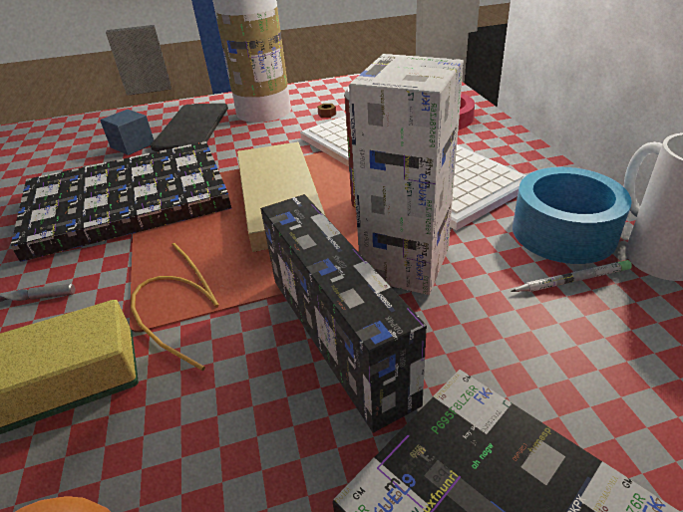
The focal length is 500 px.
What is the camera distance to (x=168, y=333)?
0.433 metres

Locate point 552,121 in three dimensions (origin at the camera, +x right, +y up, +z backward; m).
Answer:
(0.382, 0.244, -0.878)

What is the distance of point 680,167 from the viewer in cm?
38.5

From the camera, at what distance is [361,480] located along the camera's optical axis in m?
0.292

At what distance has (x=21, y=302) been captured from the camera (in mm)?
478

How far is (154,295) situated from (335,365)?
0.659 ft

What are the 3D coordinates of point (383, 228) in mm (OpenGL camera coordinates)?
(35, 23, -417)

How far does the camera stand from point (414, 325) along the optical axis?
0.992 ft

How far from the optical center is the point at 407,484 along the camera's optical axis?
28.8 cm

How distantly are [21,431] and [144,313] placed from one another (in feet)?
0.406

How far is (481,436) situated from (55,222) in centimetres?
47.7

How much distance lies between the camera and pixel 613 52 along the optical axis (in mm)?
705

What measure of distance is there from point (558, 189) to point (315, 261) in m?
0.304

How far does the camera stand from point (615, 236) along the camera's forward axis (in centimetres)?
45.5

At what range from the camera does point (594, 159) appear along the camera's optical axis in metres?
0.794

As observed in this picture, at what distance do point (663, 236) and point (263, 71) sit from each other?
559 millimetres

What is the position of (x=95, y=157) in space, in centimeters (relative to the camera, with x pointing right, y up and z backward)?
(-34.5, 13.8, -71.0)
